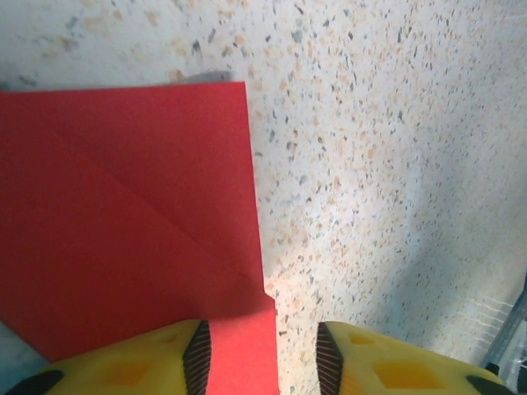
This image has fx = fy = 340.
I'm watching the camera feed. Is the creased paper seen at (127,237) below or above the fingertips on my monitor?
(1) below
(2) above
(2)

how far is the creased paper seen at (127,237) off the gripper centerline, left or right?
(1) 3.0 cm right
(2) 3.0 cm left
(2)

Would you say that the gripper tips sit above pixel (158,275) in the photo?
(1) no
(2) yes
(1)

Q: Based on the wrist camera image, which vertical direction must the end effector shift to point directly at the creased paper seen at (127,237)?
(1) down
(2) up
(2)

